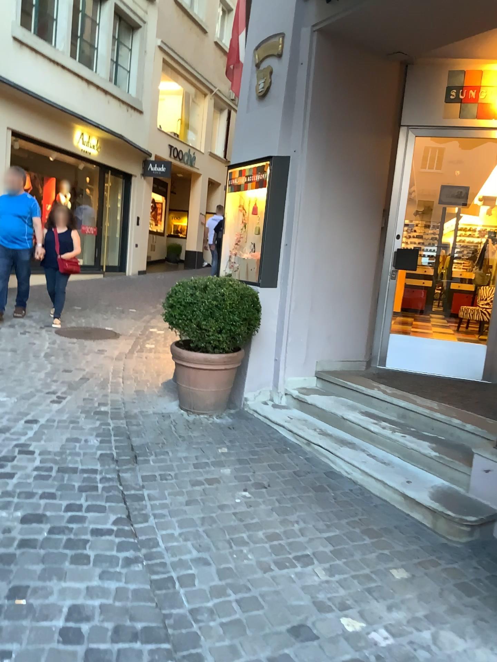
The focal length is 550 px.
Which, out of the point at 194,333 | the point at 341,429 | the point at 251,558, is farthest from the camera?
the point at 194,333

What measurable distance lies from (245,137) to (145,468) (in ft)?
9.06

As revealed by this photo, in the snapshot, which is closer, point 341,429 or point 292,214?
point 341,429

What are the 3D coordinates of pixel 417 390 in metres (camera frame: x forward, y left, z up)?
(4.00, -1.23, -0.48)

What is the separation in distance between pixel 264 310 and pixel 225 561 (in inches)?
88.8

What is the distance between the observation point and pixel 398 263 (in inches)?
189

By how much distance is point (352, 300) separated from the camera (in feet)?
14.9

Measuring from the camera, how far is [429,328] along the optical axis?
4.86 metres

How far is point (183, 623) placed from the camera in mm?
1875

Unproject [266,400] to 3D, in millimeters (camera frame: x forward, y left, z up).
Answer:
(4215, -146, -589)

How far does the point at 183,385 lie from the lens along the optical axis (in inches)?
160

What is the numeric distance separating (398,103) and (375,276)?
4.68 feet

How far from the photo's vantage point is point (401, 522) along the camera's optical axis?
2719 millimetres

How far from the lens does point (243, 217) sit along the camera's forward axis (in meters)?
4.50

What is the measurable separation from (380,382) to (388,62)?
2541 mm

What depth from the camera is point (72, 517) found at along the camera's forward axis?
96.6 inches

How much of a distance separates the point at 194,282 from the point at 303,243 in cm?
87

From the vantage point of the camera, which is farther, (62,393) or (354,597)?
(62,393)

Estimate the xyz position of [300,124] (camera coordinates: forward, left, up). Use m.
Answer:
(4.05, -0.39, 1.47)

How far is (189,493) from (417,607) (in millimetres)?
1205

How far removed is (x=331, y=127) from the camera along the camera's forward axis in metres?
4.14

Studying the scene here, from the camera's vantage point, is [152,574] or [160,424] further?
[160,424]

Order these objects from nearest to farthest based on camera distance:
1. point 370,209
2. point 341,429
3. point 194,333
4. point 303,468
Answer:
point 303,468 < point 341,429 < point 194,333 < point 370,209
